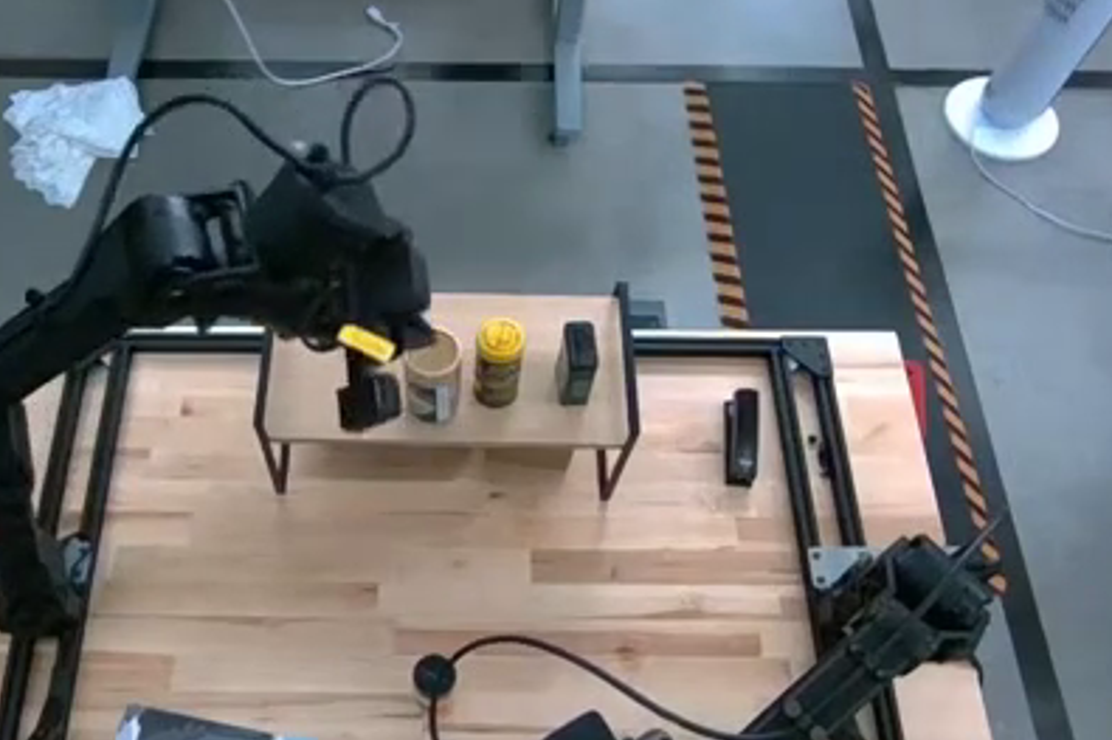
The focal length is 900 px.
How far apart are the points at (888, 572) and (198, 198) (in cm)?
54.9
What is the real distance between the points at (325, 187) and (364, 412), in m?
0.171
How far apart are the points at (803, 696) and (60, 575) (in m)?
0.699
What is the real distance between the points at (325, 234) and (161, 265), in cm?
10.4
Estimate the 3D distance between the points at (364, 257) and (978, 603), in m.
0.511
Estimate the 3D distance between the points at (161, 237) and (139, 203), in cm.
3.3
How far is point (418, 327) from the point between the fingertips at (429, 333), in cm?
1.5
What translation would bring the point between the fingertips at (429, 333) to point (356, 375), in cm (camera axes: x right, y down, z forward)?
-5.6, 4.7, -8.9
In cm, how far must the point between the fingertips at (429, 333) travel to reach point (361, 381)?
11.9
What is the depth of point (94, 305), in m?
0.583
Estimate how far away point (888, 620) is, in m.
0.609
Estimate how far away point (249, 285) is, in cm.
58.2
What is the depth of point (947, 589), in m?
0.654
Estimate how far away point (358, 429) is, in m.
0.698
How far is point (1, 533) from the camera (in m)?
0.808
